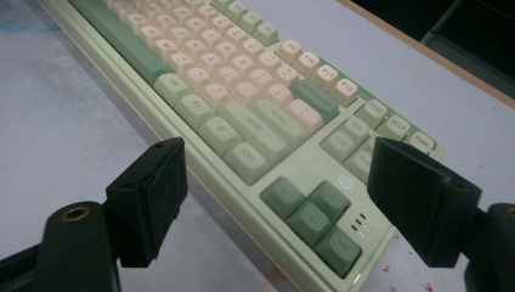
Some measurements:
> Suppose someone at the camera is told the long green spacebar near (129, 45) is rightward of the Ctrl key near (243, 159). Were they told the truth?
no
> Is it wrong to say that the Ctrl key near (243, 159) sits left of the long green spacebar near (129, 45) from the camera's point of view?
yes
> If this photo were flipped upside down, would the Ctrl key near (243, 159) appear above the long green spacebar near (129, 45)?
yes
